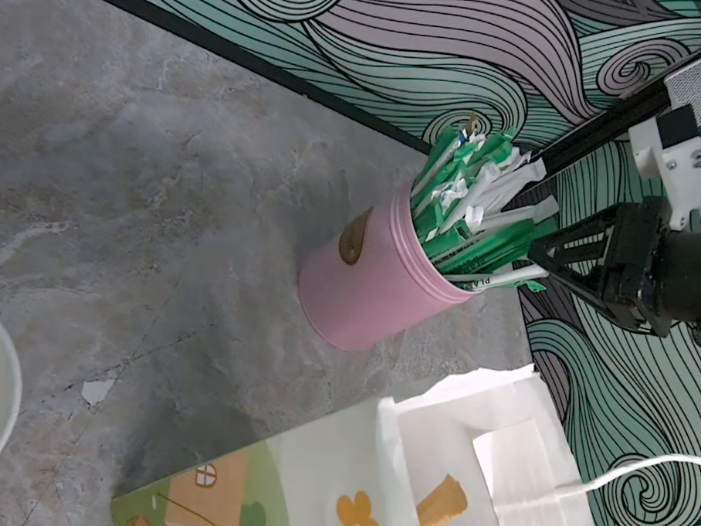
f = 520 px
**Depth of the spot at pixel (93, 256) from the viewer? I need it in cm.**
The estimated depth of the spot at pixel (93, 256) from the camera is 41.9 centimetres.

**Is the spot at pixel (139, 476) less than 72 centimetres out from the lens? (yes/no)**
Yes.

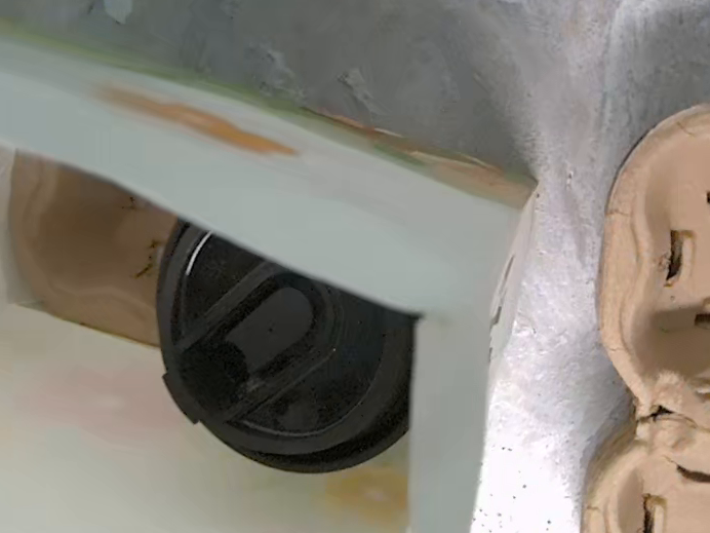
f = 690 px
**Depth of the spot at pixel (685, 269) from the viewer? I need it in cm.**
The estimated depth of the spot at pixel (685, 269) from the camera is 26.7 centimetres.

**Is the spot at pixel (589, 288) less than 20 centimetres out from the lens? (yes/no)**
No.

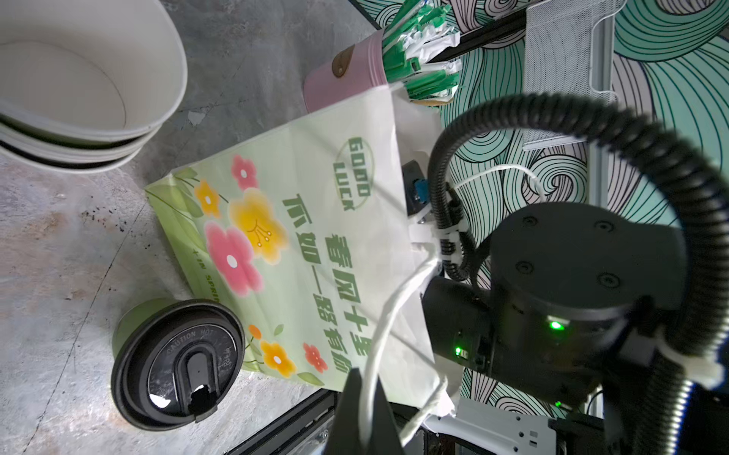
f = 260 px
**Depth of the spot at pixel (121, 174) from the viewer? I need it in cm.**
The estimated depth of the spot at pixel (121, 174) from the camera is 25.1 centimetres.

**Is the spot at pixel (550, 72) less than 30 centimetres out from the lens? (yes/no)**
No.

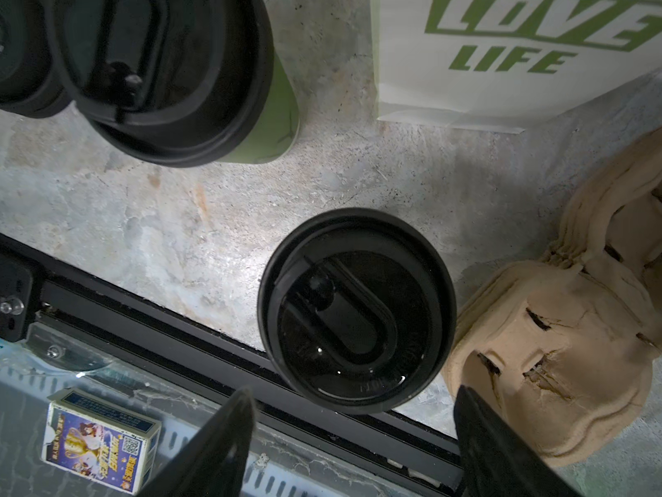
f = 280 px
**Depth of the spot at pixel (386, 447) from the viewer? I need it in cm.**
The estimated depth of the spot at pixel (386, 447) from the camera is 25.0 centimetres.

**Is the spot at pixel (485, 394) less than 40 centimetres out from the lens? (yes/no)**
Yes.

